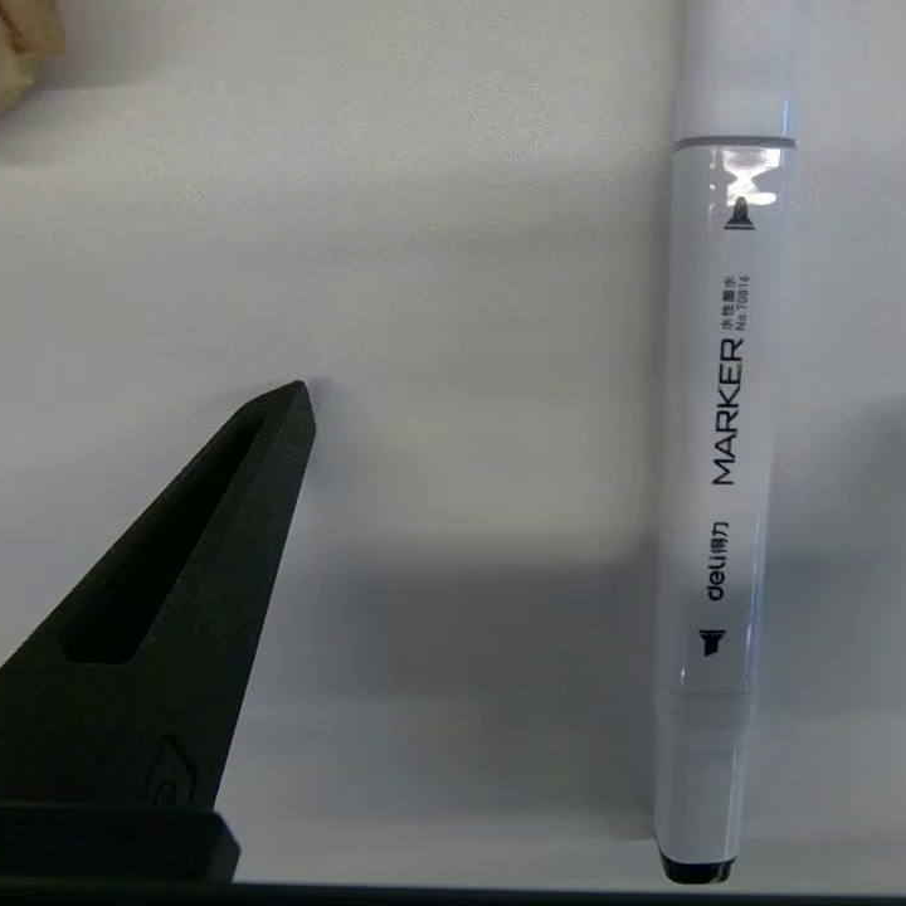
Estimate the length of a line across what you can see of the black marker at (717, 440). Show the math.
True size ≈ 1.6 cm
Opposite edges: (662, 439), (774, 442)
Apparent size = √((774 − 662)² + (442 − 439)²) = 112 px
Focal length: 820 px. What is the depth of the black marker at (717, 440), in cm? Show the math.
Distance from the camera = focal length × true size ÷ apparent size = 820 × 1.6 ÷ 112 = 11.7 cm
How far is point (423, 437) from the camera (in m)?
0.126
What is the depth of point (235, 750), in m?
0.138
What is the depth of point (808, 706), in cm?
13.4
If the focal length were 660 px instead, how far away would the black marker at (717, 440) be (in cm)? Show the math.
Distance from the camera = focal length × true size ÷ apparent size = 660 × 1.6 ÷ 112 = 9.4 cm
